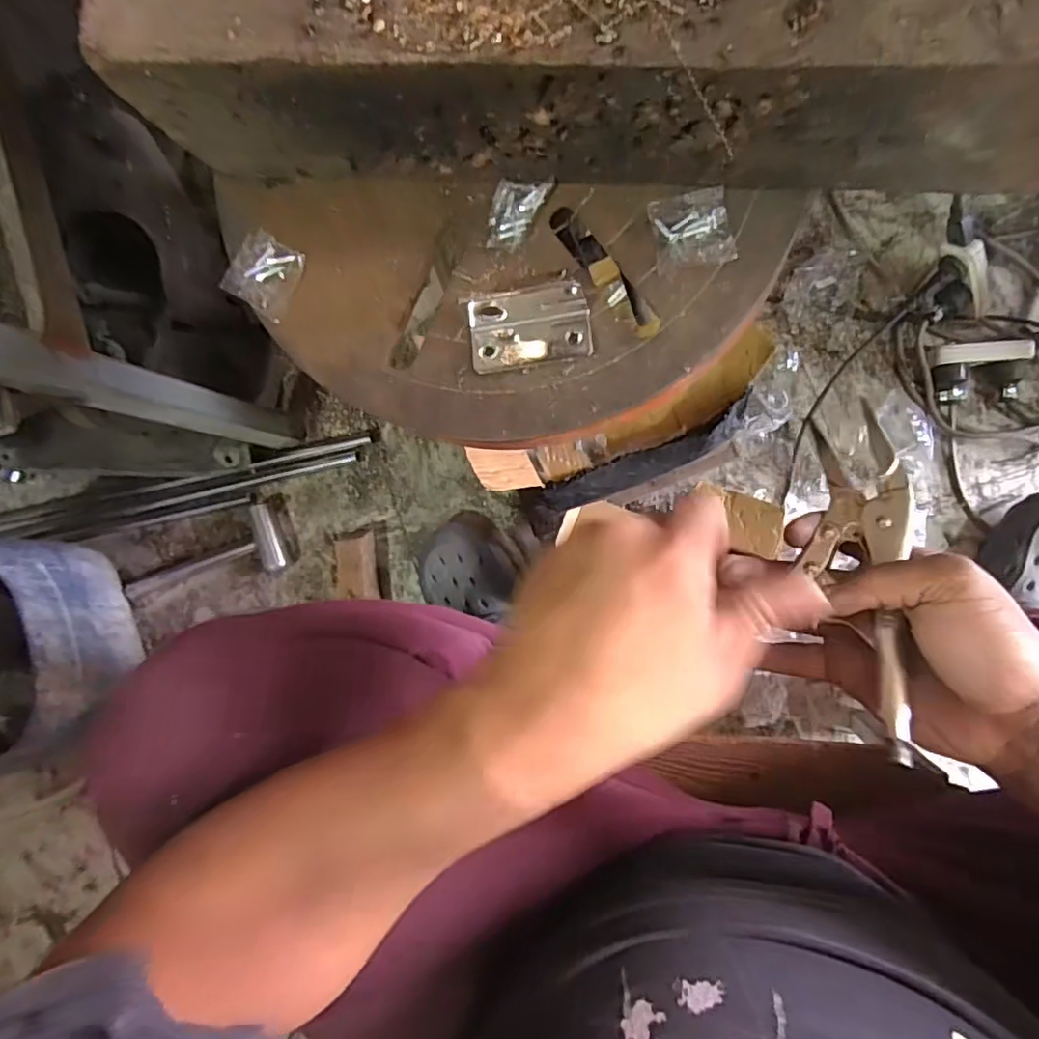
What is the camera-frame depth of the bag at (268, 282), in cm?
31.1
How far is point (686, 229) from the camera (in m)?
0.285
